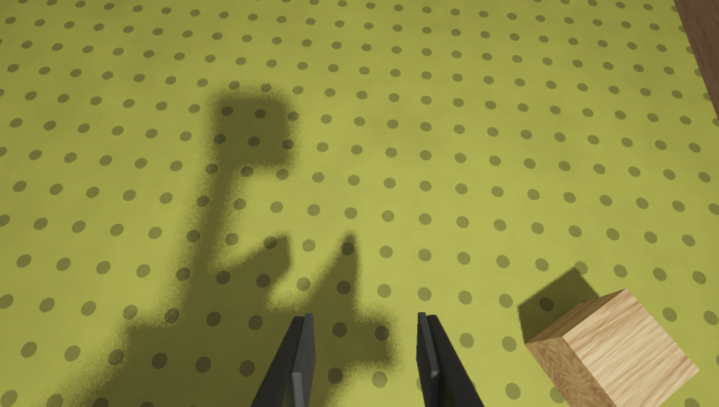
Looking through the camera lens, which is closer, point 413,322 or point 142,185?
point 413,322

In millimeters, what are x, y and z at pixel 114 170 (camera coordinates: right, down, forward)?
(-169, -23, 266)

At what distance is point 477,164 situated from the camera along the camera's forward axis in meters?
0.274

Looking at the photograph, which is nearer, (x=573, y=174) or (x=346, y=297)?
(x=346, y=297)

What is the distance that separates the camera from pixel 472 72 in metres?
0.309

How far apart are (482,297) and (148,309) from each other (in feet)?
0.655

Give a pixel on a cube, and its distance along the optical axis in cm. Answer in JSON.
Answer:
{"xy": [611, 354], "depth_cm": 18.1}

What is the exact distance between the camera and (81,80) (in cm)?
29.7

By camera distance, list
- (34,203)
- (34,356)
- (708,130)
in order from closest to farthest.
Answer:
(34,356) → (34,203) → (708,130)

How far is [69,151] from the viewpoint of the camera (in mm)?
271

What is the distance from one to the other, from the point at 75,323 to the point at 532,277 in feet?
0.901

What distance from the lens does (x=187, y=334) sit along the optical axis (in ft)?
0.731

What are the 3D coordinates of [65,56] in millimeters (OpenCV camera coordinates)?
(-233, -117, 307)

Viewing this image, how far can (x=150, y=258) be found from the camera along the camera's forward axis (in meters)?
0.241

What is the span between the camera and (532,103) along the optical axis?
0.298 metres

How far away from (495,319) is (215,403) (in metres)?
0.165

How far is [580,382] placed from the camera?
0.190 metres

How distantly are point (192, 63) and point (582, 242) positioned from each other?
315 millimetres
